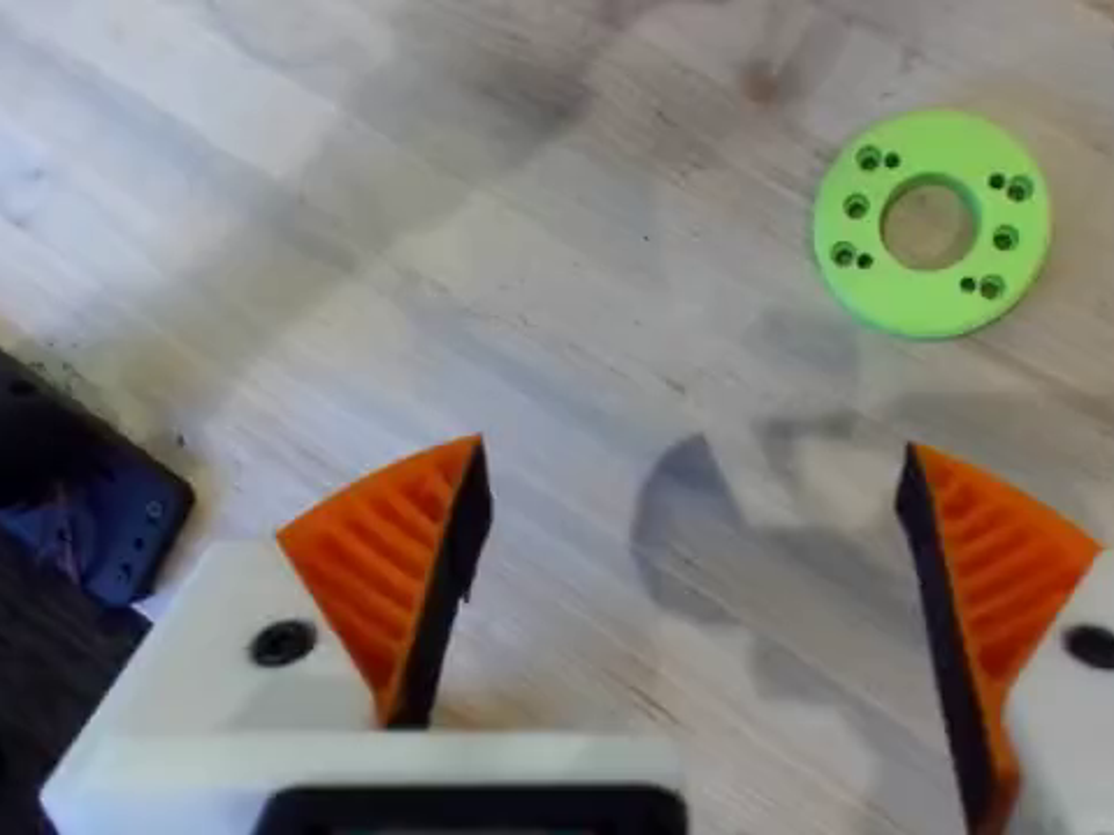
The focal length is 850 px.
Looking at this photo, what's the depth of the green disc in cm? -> 34.5cm
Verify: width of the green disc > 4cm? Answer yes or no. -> yes
